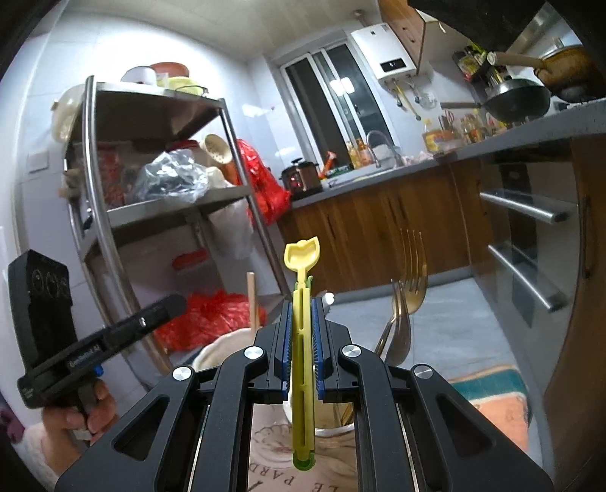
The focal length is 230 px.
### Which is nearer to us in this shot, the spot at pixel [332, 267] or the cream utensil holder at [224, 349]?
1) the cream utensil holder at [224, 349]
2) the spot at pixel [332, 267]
1)

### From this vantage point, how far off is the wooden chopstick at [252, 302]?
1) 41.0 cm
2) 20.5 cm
2)

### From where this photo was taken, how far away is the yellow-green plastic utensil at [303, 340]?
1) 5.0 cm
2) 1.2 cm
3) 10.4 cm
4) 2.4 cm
3)

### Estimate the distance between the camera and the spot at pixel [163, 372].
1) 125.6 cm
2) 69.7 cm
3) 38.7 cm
3)

